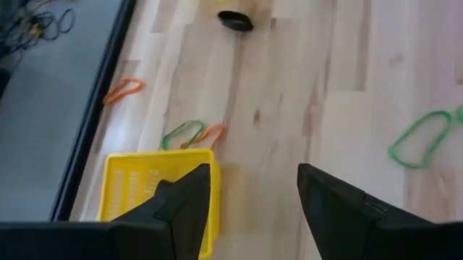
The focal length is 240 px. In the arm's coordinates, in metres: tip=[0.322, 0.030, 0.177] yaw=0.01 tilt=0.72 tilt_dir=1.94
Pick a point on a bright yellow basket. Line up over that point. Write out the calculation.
Bright yellow basket: pixel (135, 170)
Going straight down, the gripper lands at: (289, 194)
Gap right in the image ≈ -0.209 m
Gap up in the image ≈ 0.037 m
Image right, in the arm's axes = (cos(yaw), sin(yaw)) = (cos(0.01), sin(0.01)) = (1.000, 0.010)
Image up, in the arm's axes = (-sin(yaw), cos(yaw)) = (-0.010, 1.000)
Move = gap right * image right + gap up * image up = -0.209 * (1.000, 0.010) + 0.037 * (-0.010, 1.000) = (-0.209, 0.035) m
New position = tip + move = (0.322, 0.030) + (-0.209, 0.035) = (0.113, 0.065) m
Distance to move = sqrt((-0.209)^2 + 0.035^2) = 0.212 m
Lined up before moving (within 0.02 m)? 0.212 >= 0.02, so no
